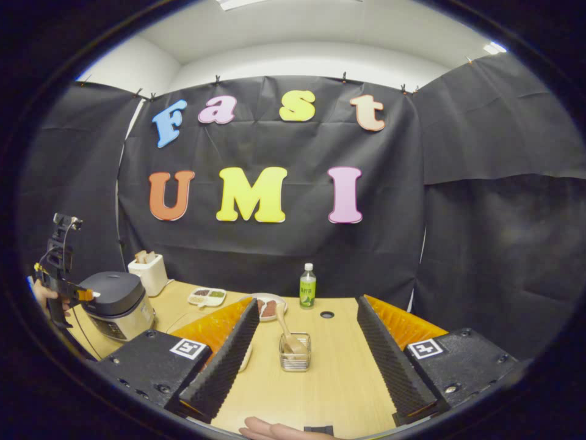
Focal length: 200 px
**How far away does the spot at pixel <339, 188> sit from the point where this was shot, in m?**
The camera is 0.908 meters from the spot at pixel <339, 188>.

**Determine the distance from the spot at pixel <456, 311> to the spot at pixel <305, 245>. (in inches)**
32.4 inches

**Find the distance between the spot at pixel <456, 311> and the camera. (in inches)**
Roughly 20.4 inches.

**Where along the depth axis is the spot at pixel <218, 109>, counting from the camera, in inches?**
35.3 inches, roughly.

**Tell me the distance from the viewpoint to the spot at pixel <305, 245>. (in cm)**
Its depth is about 94.2 centimeters.

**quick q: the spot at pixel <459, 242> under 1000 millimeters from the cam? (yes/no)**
yes

